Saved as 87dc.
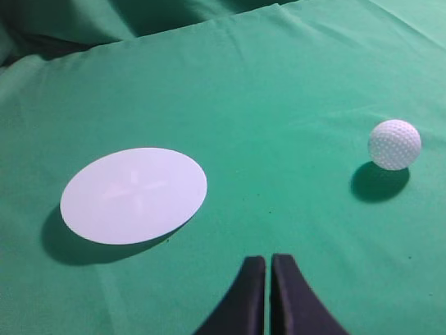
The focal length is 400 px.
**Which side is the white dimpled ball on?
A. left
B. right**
B

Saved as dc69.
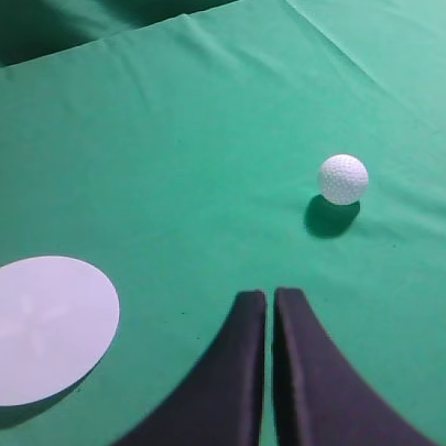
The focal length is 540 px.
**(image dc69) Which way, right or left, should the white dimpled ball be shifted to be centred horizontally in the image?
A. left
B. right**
A

